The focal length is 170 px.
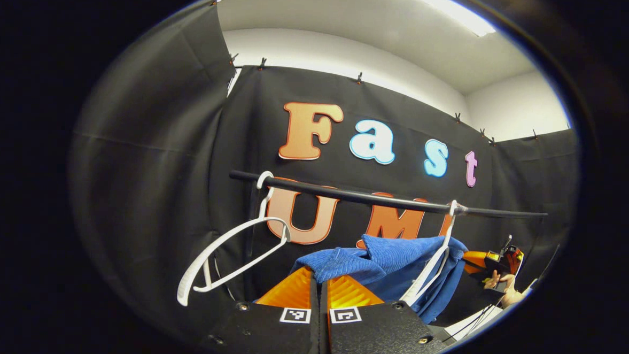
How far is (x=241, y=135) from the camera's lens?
0.703 metres

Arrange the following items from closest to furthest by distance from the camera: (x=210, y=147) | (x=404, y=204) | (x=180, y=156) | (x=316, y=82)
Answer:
(x=404, y=204)
(x=180, y=156)
(x=210, y=147)
(x=316, y=82)

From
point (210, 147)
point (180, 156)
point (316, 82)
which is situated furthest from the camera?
point (316, 82)

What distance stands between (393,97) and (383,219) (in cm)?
71.9

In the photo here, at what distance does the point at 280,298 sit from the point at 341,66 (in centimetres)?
115.8

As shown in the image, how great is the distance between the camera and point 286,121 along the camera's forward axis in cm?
70.5

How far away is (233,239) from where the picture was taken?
694 mm

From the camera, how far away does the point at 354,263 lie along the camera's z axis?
0.117 meters

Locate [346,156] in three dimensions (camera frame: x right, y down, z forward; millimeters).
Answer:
(134, -96, 704)

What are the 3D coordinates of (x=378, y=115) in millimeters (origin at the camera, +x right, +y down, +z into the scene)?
(310, -345, 744)

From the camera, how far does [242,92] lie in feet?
2.366

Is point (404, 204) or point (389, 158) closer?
point (404, 204)

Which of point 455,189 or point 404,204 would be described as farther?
point 455,189

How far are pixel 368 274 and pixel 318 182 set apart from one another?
56.8 cm

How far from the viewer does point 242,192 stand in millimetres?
718

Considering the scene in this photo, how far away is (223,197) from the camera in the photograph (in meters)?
0.663

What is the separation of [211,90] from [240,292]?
1.187 metres

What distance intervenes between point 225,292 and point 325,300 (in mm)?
971

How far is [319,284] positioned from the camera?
95mm

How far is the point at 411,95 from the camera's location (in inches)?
32.97

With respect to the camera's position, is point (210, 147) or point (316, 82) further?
point (316, 82)

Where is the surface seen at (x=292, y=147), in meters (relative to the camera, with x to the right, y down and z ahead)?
(-0.093, -0.137, 0.692)

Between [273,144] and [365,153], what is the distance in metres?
0.397
